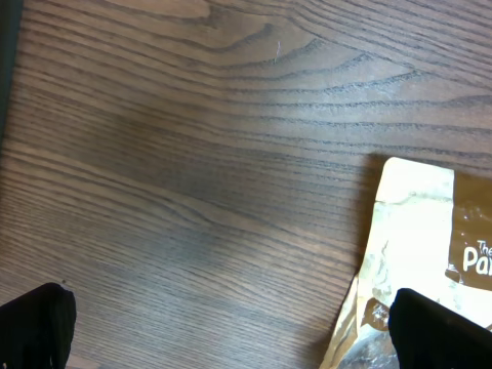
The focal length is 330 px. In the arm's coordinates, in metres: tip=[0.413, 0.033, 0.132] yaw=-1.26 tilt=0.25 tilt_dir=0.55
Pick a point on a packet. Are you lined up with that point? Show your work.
Packet: pixel (458, 246)
Spot straight below the gripper: (240, 191)
Error right in the image ≈ 0.128 m
Error up in the image ≈ -0.020 m
Image right, in the arm's axes = (cos(yaw), sin(yaw)) = (cos(-1.26), sin(-1.26)) = (0.306, -0.952)
Image up, in the arm's axes = (-sin(yaw), cos(yaw)) = (0.952, 0.306)
Move = error right × image right + error up × image up = 0.128 × (0.306, -0.952) + (-0.020) × (0.952, 0.306) = (0.020, -0.128) m
Goal = tip + move = (0.413, 0.033) + (0.020, -0.128) = (0.433, -0.095) m
Length of the move = √(0.020² + (-0.128)²) = 0.130 m
Lined up (within 0.02 m)? 0.130 ≥ 0.02, so no
